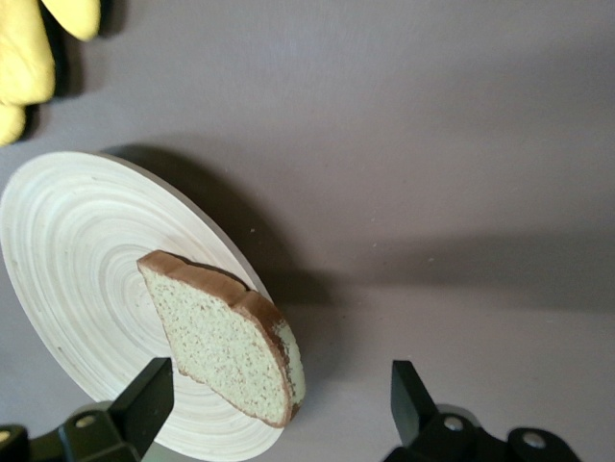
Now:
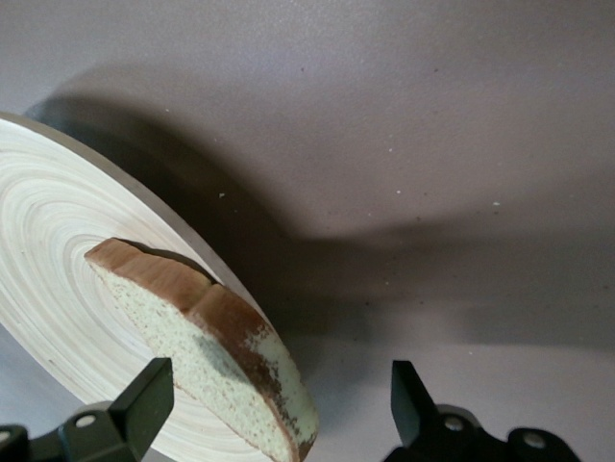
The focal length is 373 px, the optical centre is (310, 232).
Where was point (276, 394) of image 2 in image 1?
[286, 364]
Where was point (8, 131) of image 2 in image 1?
[115, 170]
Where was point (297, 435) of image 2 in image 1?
[293, 396]
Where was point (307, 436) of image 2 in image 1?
[298, 400]
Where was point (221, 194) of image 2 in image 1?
[252, 230]
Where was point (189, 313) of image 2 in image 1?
[236, 307]
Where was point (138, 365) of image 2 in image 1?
[143, 358]
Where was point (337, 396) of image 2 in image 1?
[310, 389]
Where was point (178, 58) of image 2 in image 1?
[243, 140]
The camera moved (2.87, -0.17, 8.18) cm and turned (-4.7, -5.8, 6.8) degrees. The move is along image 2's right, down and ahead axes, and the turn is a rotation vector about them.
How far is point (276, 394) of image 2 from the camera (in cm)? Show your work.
In image 1: (286, 364)
Lens distortion: small
With the camera's turn undone = (286, 364) rotated by (4.7, 5.8, -6.8) degrees = (337, 330)
Disparity in y = 330 - 394 = -64 px
Pixels from centre = 330 - 232 = 98 px
Depth = (focal length * move down - pixels from centre * move ahead) / disparity = (373 * (-0.17) - 98 * 8.18) / (-64) = (-63.41 - 801.64) / (-64) = -865.05 / (-64) = 13.5 cm
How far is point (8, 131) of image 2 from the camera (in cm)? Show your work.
In image 1: (115, 170)
Lens distortion: small
With the camera's turn undone = (115, 170) rotated by (4.7, 5.8, -6.8) degrees = (151, 163)
Disparity in x = 151 - 8 = 143 px
Pixels from centre = 151 - 310 = -159 px
Depth = (focal length * move right - pixels from centre * move ahead) / disparity = (373 * 2.87 - (-159) * 8.18) / 143 = (1070.51 - (-1300.62)) / 143 = 2371.13 / 143 = 16.6 cm
